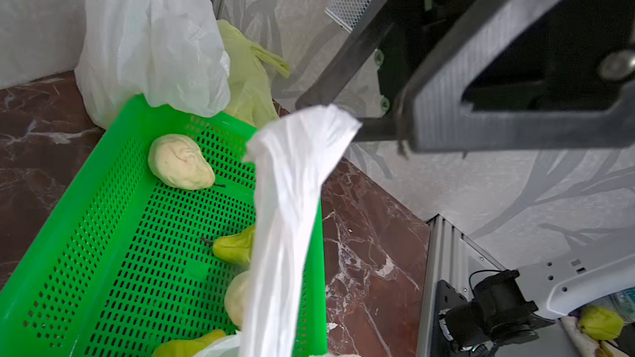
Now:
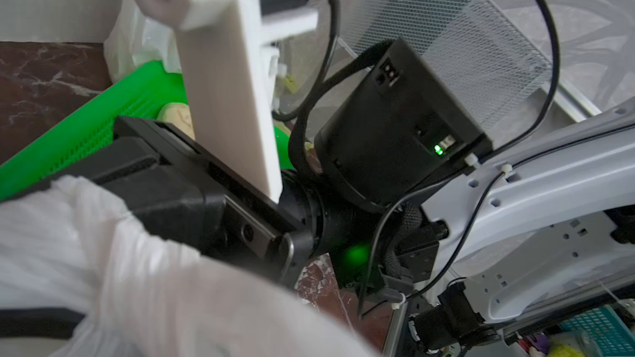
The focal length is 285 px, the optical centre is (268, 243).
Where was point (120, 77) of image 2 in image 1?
[102, 119]
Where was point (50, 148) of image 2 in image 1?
[42, 254]
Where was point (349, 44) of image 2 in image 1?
[347, 20]
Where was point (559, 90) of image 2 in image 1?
hidden
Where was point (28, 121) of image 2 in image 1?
[11, 193]
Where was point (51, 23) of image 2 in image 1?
[12, 62]
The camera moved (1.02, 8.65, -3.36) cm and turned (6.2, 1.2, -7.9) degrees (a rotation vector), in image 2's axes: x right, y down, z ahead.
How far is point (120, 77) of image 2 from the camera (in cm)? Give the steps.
Same point in image 1: (102, 119)
Lens distortion: small, but non-square pixels can throw off triangulation
Estimated depth ≈ 42.0 cm
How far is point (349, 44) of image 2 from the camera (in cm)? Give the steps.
Same point in image 1: (347, 20)
Lens distortion: small, but non-square pixels can throw off triangulation
Estimated depth ≈ 56.9 cm
